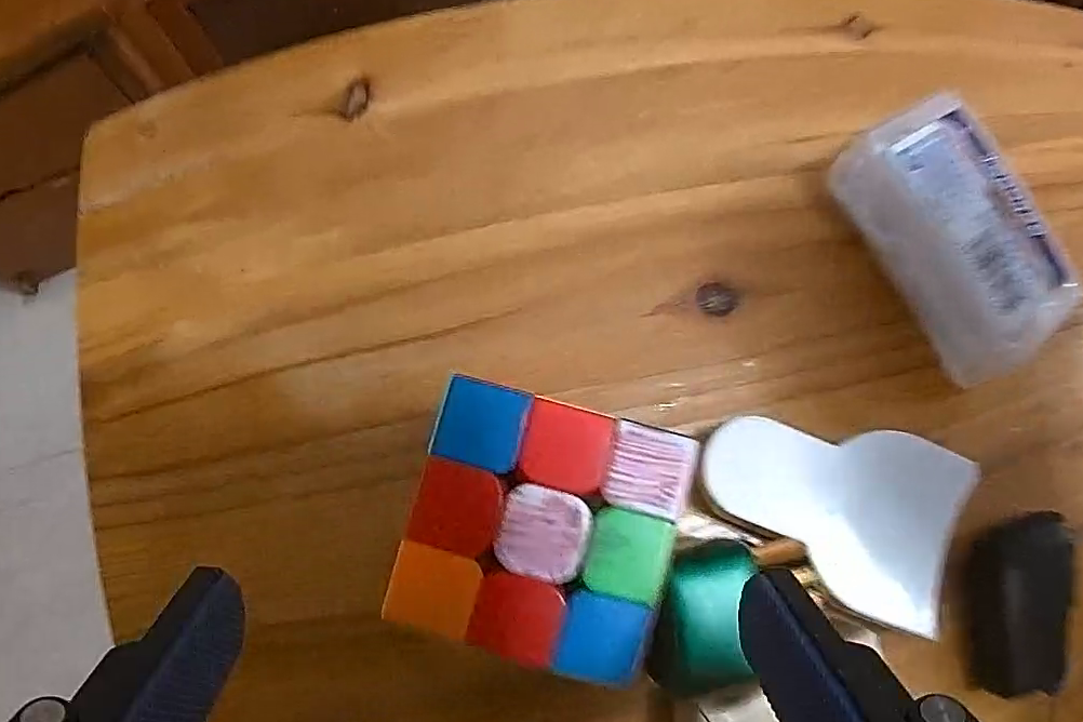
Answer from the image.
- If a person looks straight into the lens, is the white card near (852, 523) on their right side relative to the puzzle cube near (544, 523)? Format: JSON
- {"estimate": "no"}
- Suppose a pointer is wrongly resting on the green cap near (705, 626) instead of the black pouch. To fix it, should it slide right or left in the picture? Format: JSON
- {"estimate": "right"}
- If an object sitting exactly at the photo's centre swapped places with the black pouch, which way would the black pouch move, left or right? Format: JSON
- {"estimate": "left"}
